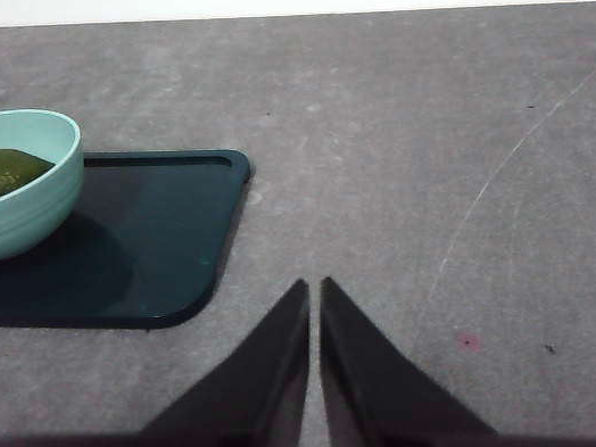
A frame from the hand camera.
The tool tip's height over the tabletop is 116 millimeters.
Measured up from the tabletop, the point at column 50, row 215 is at 33 millimeters.
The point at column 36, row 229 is 30 millimeters above the tabletop.
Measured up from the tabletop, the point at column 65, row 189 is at 43 millimeters.
